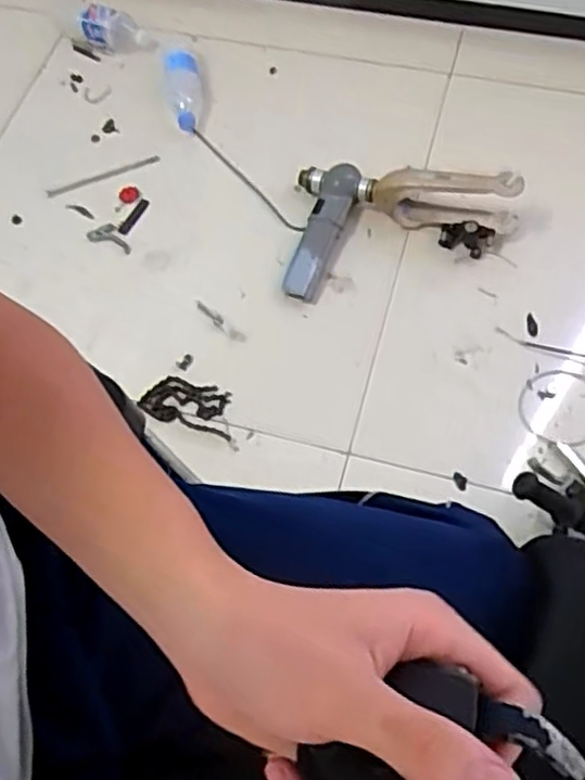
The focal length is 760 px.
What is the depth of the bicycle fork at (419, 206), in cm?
127.9
